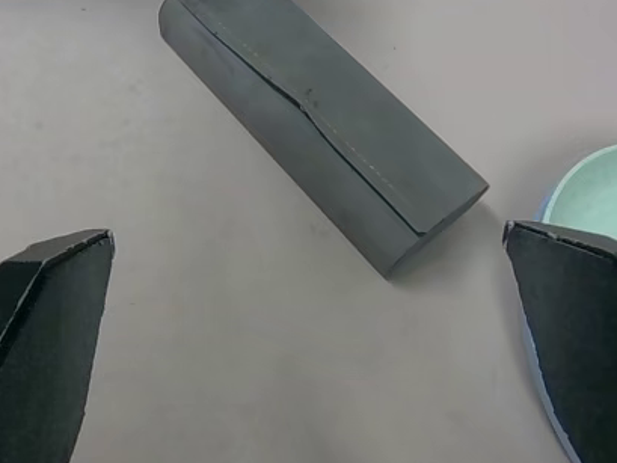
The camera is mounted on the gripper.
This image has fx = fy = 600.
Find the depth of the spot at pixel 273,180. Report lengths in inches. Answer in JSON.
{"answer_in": 9.4}

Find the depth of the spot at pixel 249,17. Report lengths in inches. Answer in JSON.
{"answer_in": 9.6}

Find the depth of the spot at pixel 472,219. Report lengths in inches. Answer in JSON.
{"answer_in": 10.1}

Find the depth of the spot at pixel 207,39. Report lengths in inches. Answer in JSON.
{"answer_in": 9.4}

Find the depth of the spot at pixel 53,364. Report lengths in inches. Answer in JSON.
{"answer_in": 2.9}

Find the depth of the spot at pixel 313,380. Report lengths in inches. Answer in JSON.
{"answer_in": 8.0}

